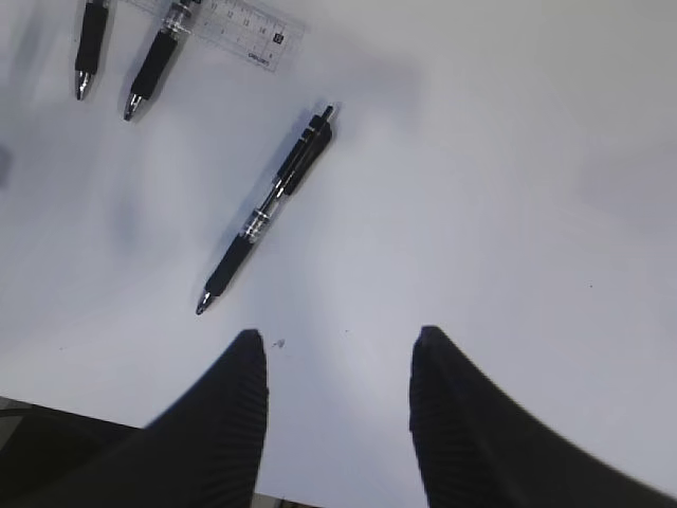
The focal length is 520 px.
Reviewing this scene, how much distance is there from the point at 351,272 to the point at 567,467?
0.254 metres

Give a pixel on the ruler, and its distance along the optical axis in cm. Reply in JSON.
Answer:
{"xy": [229, 20], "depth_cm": 30.0}

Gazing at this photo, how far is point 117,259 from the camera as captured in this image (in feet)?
1.042

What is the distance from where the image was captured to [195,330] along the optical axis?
1.057ft

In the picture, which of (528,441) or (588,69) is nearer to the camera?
(528,441)

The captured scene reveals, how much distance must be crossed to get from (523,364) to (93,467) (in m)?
0.302

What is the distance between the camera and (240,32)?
302mm

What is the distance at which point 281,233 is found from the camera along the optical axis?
31.7cm

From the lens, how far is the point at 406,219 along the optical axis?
318 millimetres

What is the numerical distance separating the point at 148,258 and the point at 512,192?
8.87 inches

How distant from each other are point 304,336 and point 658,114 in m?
0.253

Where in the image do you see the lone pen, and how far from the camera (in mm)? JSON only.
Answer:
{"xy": [268, 209], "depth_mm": 308}

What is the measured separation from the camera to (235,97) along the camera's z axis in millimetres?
310

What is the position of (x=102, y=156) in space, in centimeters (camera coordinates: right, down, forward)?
(-14.2, -4.6, 31.2)

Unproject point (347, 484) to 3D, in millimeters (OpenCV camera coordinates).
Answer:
(5, 159, 333)

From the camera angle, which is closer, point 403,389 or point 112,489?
point 112,489

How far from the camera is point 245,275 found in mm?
320

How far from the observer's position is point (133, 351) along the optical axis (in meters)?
0.323
